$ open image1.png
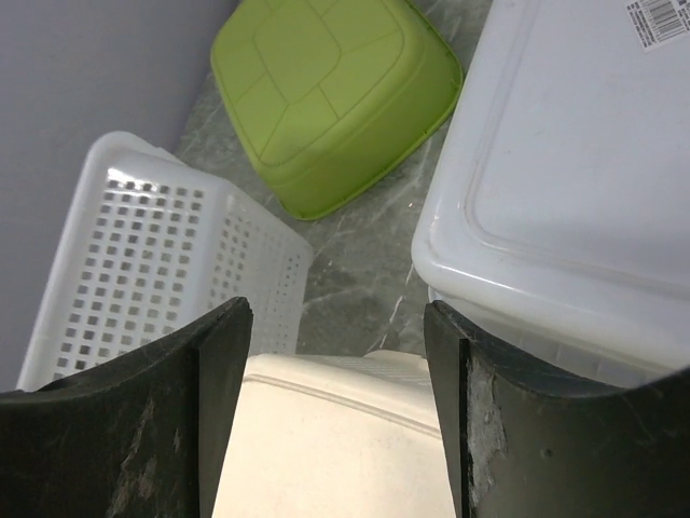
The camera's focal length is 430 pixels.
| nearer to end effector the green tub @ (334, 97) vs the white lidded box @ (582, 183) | the white lidded box |
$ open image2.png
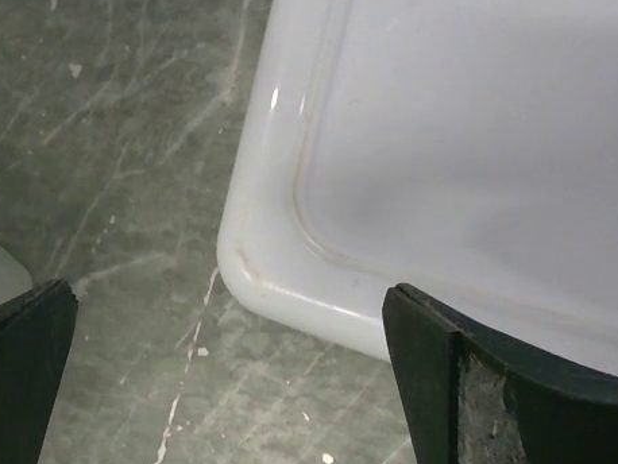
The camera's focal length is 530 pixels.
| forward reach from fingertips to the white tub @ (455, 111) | 7 centimeters |
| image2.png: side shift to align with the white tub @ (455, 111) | 8 centimeters right |
